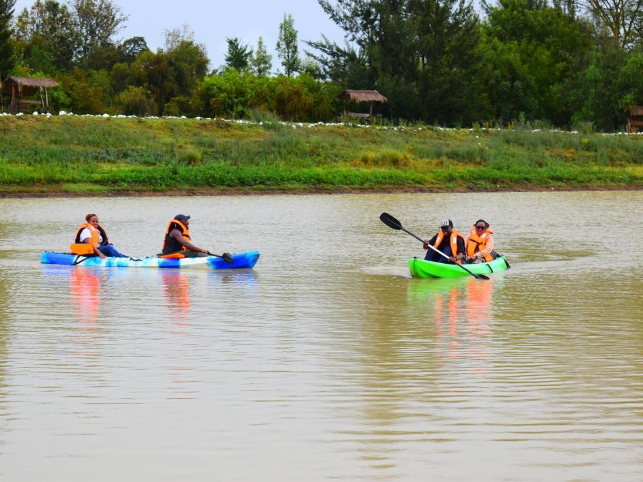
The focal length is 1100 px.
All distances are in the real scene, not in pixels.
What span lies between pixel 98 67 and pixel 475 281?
56306 mm

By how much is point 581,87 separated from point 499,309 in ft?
152

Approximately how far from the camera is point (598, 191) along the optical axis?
41.8 meters

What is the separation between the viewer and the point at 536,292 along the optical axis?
15.4 meters

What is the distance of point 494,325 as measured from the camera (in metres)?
12.2

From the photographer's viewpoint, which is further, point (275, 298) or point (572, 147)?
point (572, 147)

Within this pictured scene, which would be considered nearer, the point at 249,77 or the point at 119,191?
the point at 119,191

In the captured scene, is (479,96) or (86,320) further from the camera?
(479,96)

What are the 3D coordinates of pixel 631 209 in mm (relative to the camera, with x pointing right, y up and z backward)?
(9302, 947, -33113)

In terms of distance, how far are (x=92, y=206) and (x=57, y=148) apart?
6.67 m

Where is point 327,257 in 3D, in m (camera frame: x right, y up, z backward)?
(0.11, -0.31, -20.06)

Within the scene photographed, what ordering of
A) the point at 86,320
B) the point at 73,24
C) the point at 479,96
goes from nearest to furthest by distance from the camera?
1. the point at 86,320
2. the point at 479,96
3. the point at 73,24

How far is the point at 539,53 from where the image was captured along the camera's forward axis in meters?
63.8

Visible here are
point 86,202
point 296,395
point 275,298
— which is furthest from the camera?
point 86,202

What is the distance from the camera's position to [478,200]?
3571 cm

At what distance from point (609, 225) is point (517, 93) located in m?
34.5

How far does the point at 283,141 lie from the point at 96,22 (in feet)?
118

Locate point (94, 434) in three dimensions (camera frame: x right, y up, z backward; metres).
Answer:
(-1.46, -1.25, -7.05)

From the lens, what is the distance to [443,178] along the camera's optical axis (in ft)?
132

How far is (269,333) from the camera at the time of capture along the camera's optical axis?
37.3 feet

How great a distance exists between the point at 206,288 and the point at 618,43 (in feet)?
170

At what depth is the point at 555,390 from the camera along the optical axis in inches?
331

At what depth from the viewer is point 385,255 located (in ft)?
67.9
